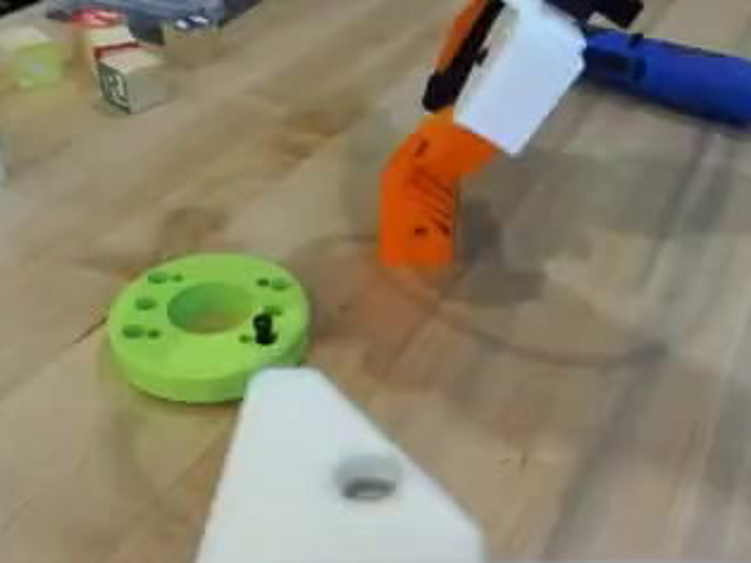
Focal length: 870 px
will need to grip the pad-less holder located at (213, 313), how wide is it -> approx. 9 centimeters
